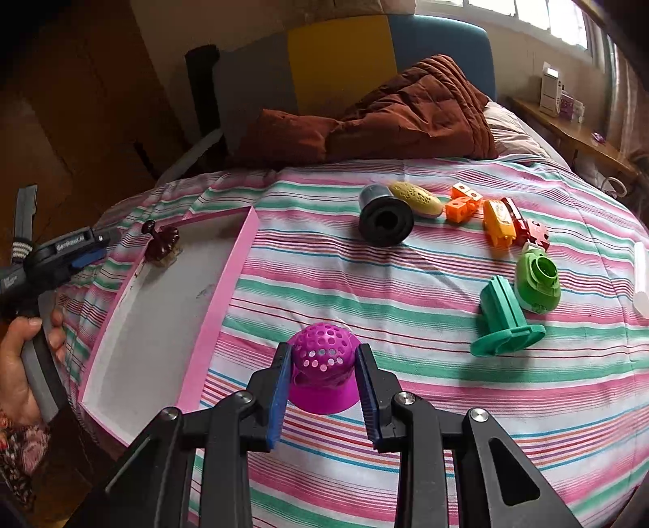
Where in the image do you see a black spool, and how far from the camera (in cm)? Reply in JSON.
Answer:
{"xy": [385, 219], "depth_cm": 24.5}

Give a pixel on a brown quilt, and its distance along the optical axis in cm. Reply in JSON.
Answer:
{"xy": [406, 118], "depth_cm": 33.9}

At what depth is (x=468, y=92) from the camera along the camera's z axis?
340 millimetres

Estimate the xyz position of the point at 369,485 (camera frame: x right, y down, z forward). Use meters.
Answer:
(0.032, 0.138, 0.128)

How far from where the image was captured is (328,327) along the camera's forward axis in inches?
4.67

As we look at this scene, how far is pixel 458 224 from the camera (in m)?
0.264

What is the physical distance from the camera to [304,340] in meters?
0.115

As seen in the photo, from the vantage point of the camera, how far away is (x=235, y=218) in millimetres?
307

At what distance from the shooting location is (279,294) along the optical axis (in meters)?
0.242

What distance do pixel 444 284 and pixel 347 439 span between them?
16.3 centimetres

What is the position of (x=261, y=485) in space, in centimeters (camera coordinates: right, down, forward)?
(-4.5, 14.8, 13.6)

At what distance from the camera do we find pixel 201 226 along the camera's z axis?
32.3 cm

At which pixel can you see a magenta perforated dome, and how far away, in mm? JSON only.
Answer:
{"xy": [325, 366], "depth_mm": 107}

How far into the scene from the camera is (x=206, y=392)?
18.9cm

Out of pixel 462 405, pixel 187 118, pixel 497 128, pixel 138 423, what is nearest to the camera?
pixel 462 405

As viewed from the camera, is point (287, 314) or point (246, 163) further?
point (246, 163)

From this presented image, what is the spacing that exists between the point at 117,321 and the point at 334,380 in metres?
0.322

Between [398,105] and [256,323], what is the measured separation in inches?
17.01

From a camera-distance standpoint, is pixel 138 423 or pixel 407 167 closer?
pixel 138 423

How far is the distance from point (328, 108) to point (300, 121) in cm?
54.8
